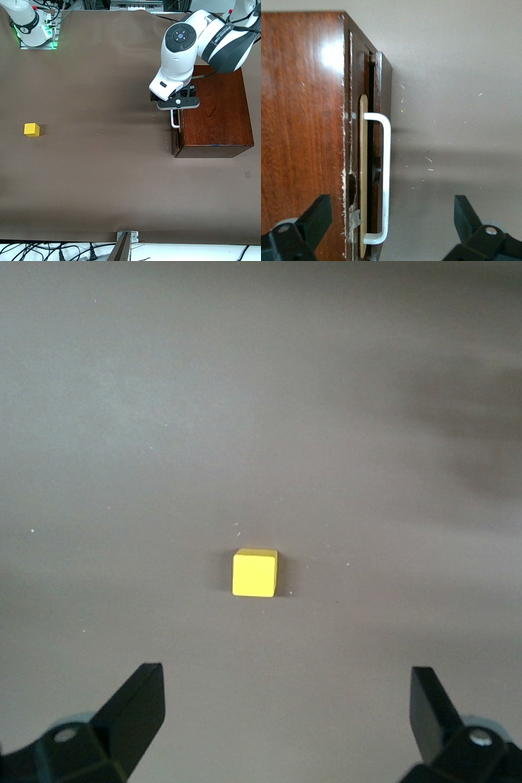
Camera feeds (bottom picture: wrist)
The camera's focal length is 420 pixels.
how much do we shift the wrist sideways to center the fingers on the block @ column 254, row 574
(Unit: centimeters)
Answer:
Probably 6.1 centimeters left.
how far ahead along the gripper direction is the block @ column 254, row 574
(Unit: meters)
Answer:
0.324 meters from the fingertips.
